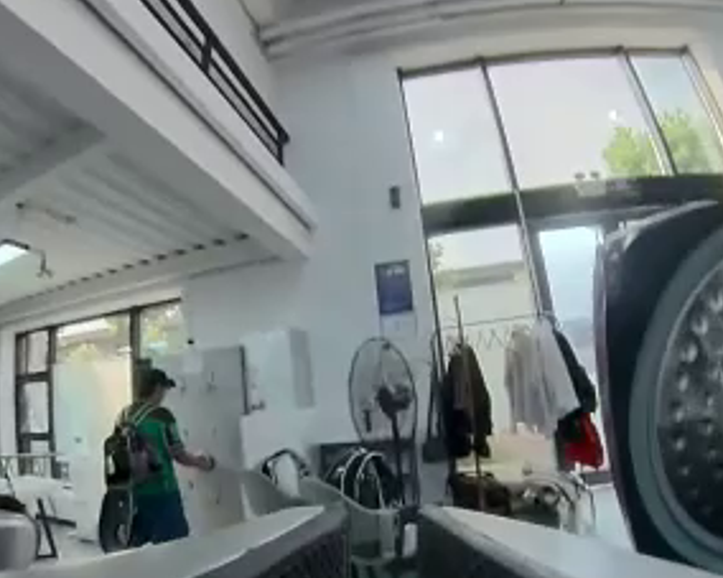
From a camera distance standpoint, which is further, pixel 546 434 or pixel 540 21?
pixel 540 21

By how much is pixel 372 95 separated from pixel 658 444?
405.7cm

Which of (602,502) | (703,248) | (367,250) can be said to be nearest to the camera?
(703,248)

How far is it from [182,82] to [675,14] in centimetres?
496.8

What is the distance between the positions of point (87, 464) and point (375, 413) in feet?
10.357

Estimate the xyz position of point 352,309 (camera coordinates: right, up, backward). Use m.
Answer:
(-0.076, -0.167, -3.202)

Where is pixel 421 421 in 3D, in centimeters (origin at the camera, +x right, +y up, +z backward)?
(46.0, -102.4, -285.3)

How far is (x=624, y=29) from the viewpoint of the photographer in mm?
3216

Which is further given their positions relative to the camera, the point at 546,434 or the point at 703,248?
the point at 546,434

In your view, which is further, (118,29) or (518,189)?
(518,189)

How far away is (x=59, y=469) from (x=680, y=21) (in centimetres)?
897.3

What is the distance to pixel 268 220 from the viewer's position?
272.1cm

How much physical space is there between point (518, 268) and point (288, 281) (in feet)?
6.608

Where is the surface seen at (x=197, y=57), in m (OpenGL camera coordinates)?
(-1.113, 1.580, -2.350)

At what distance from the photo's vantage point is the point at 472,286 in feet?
10.721

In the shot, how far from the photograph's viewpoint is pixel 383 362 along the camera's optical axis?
9.857ft

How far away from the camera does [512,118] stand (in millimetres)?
3562

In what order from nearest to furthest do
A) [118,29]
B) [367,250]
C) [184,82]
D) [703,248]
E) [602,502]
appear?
[703,248]
[118,29]
[184,82]
[602,502]
[367,250]

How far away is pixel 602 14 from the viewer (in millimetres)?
3253

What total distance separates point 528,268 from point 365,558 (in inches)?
106.16

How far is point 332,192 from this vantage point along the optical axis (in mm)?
3510

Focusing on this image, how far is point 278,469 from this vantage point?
171.4 centimetres

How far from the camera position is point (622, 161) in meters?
3.219
